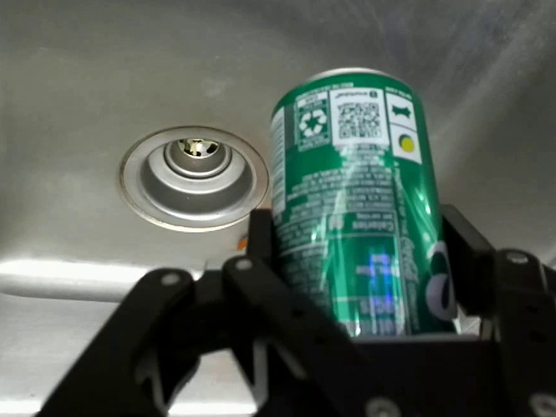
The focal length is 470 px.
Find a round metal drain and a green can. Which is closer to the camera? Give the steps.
Round metal drain: at (192, 170), depth ~ 41.1 cm
Green can: at (354, 202), depth ~ 13.6 cm
Depths: 13.6 < 41.1
Closer: green can
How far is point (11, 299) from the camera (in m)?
0.388
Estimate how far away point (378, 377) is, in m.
0.076
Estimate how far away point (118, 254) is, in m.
0.407
